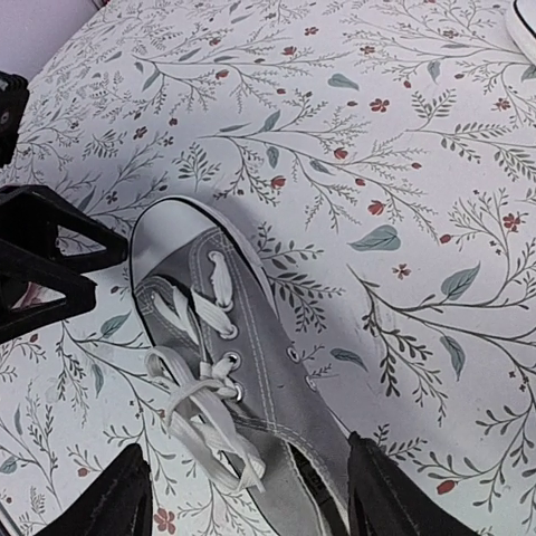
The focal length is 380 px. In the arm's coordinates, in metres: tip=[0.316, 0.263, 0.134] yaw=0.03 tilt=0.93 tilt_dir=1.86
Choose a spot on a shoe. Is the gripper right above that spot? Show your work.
Shoe: pixel (223, 354)
Where the gripper would land: (300, 449)
Gap right in the picture ≈ -0.036 m
Gap up in the picture ≈ 0.047 m
Picture right, in the arm's axes = (cos(yaw), sin(yaw)) = (cos(0.03), sin(0.03)) = (1.000, 0.030)
Picture up, in the arm's axes = (-sin(yaw), cos(yaw)) = (-0.030, 1.000)
Move = gap right × picture right + gap up × picture up = -0.036 × (1.000, 0.030) + 0.047 × (-0.030, 1.000) = (-0.037, 0.046) m
Goal = tip + move = (0.316, 0.263) + (-0.037, 0.046) = (0.279, 0.309) m
Distance to move = √((-0.037)² + 0.046²) = 0.059 m
Lined up (within 0.02 m)? 0.059 ≥ 0.02, so no
